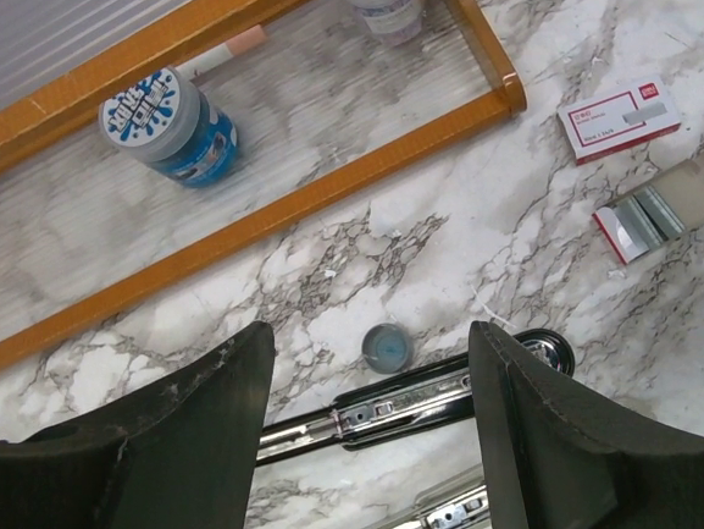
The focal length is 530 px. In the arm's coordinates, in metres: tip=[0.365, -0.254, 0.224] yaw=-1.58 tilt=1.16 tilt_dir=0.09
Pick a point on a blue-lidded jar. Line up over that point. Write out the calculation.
Blue-lidded jar: pixel (168, 126)
Going straight down, the gripper lands at: (453, 376)
Offset right in the image ≈ -0.164 m
Offset up in the image ≈ 0.152 m
Image right, in the arm's axes = (cos(yaw), sin(yaw)) = (cos(-1.58), sin(-1.58)) = (-0.009, -1.000)
Image up, in the arm's axes = (-sin(yaw), cos(yaw)) = (1.000, -0.009)
Move = offset right * image right + offset up * image up = -0.164 * (-0.009, -1.000) + 0.152 * (1.000, -0.009) = (0.153, 0.163) m
Goal = tip + move = (0.365, -0.254) + (0.153, 0.163) = (0.518, -0.091) m
Length of the move = sqrt(0.153^2 + 0.163^2) = 0.224 m
Lined up before moving (within 0.02 m)? 0.224 >= 0.02, so no
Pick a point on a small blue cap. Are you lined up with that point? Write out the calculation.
Small blue cap: pixel (386, 347)
Going straight down, the gripper lands at: (453, 376)
Offset right in the image ≈ -0.044 m
Offset up in the image ≈ 0.021 m
Image right, in the arm's axes = (cos(yaw), sin(yaw)) = (cos(-1.58), sin(-1.58)) = (-0.009, -1.000)
Image up, in the arm's axes = (-sin(yaw), cos(yaw)) = (1.000, -0.009)
Move = offset right * image right + offset up * image up = -0.044 * (-0.009, -1.000) + 0.021 * (1.000, -0.009) = (0.021, 0.044) m
Goal = tip + move = (0.365, -0.254) + (0.021, 0.044) = (0.386, -0.210) m
Length of the move = sqrt(0.021^2 + 0.044^2) = 0.049 m
Lined up (within 0.02 m)? 0.049 >= 0.02, so no
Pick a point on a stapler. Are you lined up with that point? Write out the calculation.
Stapler: pixel (414, 398)
Going straight down, the gripper lands at: (453, 376)
Offset right in the image ≈ -0.025 m
Offset up in the image ≈ -0.012 m
Image right, in the arm's axes = (cos(yaw), sin(yaw)) = (cos(-1.58), sin(-1.58)) = (-0.009, -1.000)
Image up, in the arm's axes = (-sin(yaw), cos(yaw)) = (1.000, -0.009)
Move = offset right * image right + offset up * image up = -0.025 * (-0.009, -1.000) + (-0.012) * (1.000, -0.009) = (-0.012, 0.025) m
Goal = tip + move = (0.365, -0.254) + (-0.012, 0.025) = (0.353, -0.229) m
Length of the move = sqrt((-0.012)^2 + 0.025^2) = 0.028 m
Lined up (within 0.02 m)? 0.028 >= 0.02, so no
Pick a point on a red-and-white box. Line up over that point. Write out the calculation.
Red-and-white box: pixel (619, 120)
Going straight down, the gripper lands at: (453, 376)
Offset right in the image ≈ 0.115 m
Offset up in the image ≈ 0.161 m
Image right, in the arm's axes = (cos(yaw), sin(yaw)) = (cos(-1.58), sin(-1.58)) = (-0.009, -1.000)
Image up, in the arm's axes = (-sin(yaw), cos(yaw)) = (1.000, -0.009)
Move = offset right * image right + offset up * image up = 0.115 * (-0.009, -1.000) + 0.161 * (1.000, -0.009) = (0.160, -0.116) m
Goal = tip + move = (0.365, -0.254) + (0.160, -0.116) = (0.525, -0.370) m
Length of the move = sqrt(0.160^2 + (-0.116)^2) = 0.198 m
Lined up before moving (within 0.02 m)? 0.198 >= 0.02, so no
